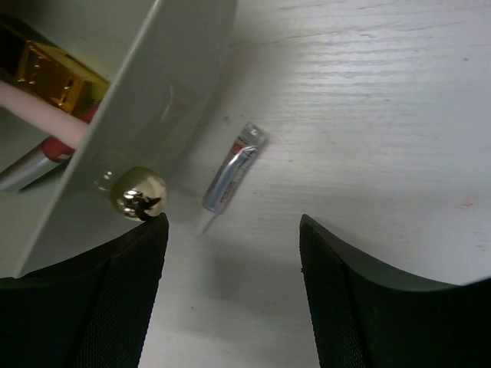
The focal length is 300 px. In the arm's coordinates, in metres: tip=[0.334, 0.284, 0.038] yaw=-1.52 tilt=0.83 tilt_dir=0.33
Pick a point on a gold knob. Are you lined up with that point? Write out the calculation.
Gold knob: at (139, 193)
Going straight down, the gripper lands at: (247, 213)
Gap right in the picture ≈ -0.024 m
Gap up in the picture ≈ 0.017 m
Picture right, in the arm's axes = (cos(yaw), sin(yaw)) = (cos(-1.52), sin(-1.52)) = (0.051, -0.999)
Picture up, in the arm's axes = (-sin(yaw), cos(yaw)) = (0.999, 0.051)
Move = gap right * picture right + gap up * picture up = -0.024 * (0.051, -0.999) + 0.017 * (0.999, 0.051) = (0.016, 0.025) m
New position = tip + move = (0.334, 0.284) + (0.016, 0.025) = (0.350, 0.309) m
Distance to move = sqrt(0.016^2 + 0.025^2) = 0.030 m
Lined up (within 0.02 m)? 0.030 >= 0.02, so no
